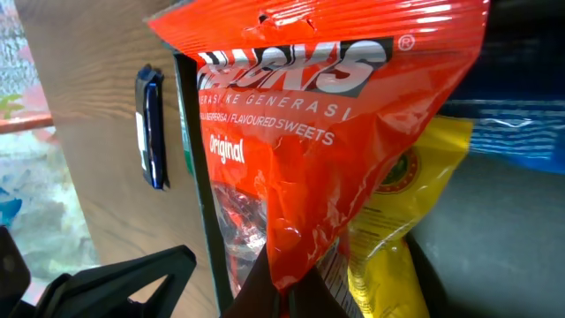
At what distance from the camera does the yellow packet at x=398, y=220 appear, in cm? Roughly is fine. Approximately 12 centimeters.
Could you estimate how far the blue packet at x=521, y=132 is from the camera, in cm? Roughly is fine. That's 9 centimeters.
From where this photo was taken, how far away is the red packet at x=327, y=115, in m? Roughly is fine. Maybe 0.07 meters.
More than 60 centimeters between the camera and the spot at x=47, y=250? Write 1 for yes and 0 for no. 1
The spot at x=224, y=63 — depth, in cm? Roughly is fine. Estimated at 13 centimeters.
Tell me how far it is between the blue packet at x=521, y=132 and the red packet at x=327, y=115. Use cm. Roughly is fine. roughly 7 centimeters
